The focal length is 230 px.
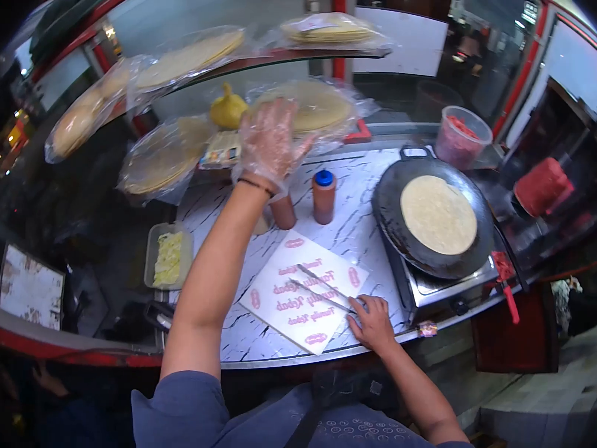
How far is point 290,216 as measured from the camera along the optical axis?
616mm

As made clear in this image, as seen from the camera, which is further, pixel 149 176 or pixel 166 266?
pixel 166 266

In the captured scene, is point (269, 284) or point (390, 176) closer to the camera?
point (390, 176)

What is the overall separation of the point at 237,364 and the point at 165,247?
413 mm

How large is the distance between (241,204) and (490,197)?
3.006ft

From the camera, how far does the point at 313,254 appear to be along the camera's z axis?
62.2 cm

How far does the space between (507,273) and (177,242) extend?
101.4cm

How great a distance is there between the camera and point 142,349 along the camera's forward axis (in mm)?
426

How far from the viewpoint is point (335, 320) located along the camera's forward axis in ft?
1.726

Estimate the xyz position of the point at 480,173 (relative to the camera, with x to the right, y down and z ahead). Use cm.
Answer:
(69.1, -20.3, 65.7)

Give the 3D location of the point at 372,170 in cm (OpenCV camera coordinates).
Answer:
(25.3, -18.7, 74.9)

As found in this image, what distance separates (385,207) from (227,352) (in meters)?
0.539

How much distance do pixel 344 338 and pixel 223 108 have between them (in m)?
0.629

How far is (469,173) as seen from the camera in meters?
0.671

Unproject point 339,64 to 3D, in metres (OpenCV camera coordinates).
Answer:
(0.110, -0.452, 0.526)

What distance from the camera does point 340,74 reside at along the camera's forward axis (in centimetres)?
54.0

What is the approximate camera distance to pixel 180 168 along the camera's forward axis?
1.455ft

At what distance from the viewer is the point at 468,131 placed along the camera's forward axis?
2.040 ft

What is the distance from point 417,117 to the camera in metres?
0.843

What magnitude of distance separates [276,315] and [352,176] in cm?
49.1
